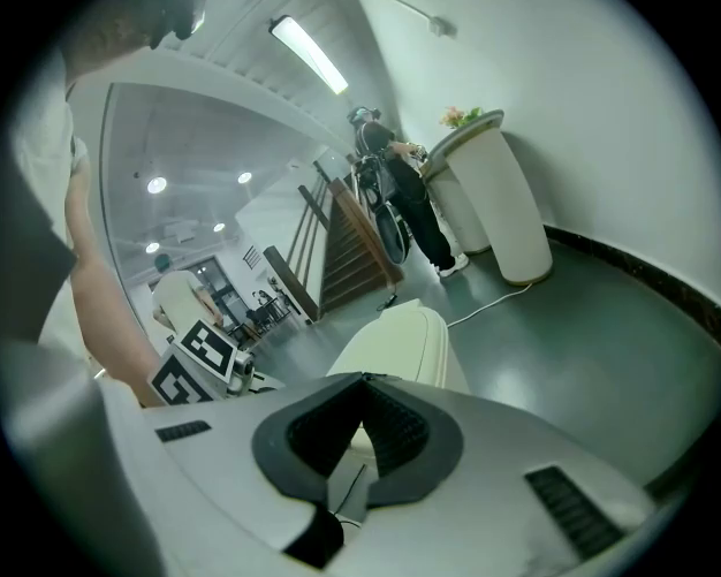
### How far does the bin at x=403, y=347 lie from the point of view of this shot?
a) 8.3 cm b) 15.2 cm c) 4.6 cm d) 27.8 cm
d)

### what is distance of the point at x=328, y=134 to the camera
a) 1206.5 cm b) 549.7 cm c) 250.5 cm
c)

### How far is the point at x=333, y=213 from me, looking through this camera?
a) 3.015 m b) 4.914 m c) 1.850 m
b)

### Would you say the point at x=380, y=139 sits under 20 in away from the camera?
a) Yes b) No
b)

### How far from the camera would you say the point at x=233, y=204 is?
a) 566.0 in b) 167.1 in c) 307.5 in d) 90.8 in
b)

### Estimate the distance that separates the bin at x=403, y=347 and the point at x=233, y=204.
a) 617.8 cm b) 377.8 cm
a)

